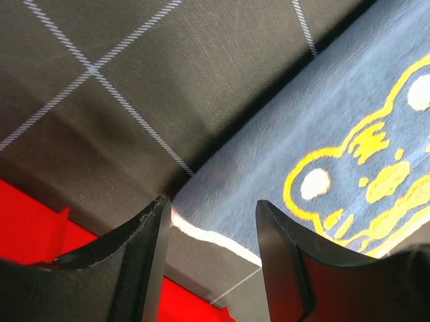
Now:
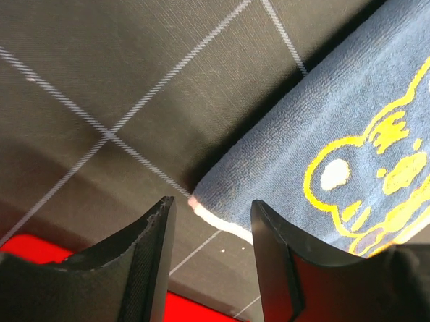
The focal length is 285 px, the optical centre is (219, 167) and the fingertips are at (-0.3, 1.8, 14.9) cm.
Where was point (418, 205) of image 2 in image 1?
[404, 213]
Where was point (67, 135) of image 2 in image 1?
[45, 62]
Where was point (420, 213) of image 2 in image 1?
[407, 221]
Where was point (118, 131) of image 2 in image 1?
[102, 67]
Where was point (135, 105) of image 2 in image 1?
[123, 40]
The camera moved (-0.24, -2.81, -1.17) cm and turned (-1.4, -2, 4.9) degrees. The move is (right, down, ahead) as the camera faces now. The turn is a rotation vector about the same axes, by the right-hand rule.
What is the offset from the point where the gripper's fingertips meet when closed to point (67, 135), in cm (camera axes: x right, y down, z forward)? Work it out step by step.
Same point in image 1: (45, 62)
Lens distortion: small
With the camera's turn undone = (45, 62) rotated by (1.4, 2, -4.9) degrees = (49, 71)
Shift in y = 71 − 135 = -64 px
Pixels from centre = 71 − 167 = -96 px
Depth = (focal length × move down − pixels from centre × move ahead) / shift = (285 × (-2.81) − (-96) × (-1.17)) / (-64) = (-800.85 − 112.32) / (-64) = -913.17 / (-64) = 14.3 cm
Right of the camera = (x − centre x) × depth / focal length = (67 − 219) × 14.3 / 285 = -7.6 cm
Down from the camera = (y − centre y) × depth / focal length = (135 − 167) × 14.3 / 285 = -1.6 cm
Offset = (right, down, depth) − fingertips = (-7.6, -1.6, 14.3) − (-0.3, 1.8, 14.9) = (-7.3, -3.4, -0.6) cm
Between the fingers? no
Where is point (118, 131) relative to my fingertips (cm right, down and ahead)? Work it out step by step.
Same point in image 1: (102, 67)
Lens distortion: small
With the camera's turn undone = (102, 67) rotated by (1.4, 2, -4.9) degrees = (104, 71)
Shift in y = 71 − 131 = -60 px
Pixels from centre = 71 − 167 = -96 px
Depth = (focal length × move down − pixels from centre × move ahead) / shift = (285 × (-2.81) − (-96) × (-1.17)) / (-60) = (-800.85 − 112.32) / (-60) = -913.17 / (-60) = 15.2 cm
Right of the camera = (x − centre x) × depth / focal length = (118 − 219) × 15.2 / 285 = -5.4 cm
Down from the camera = (y − centre y) × depth / focal length = (131 − 167) × 15.2 / 285 = -1.9 cm
Offset = (right, down, depth) − fingertips = (-5.4, -1.9, 15.2) − (-0.3, 1.8, 14.9) = (-5.1, -3.7, 0.3) cm
Between the fingers? no
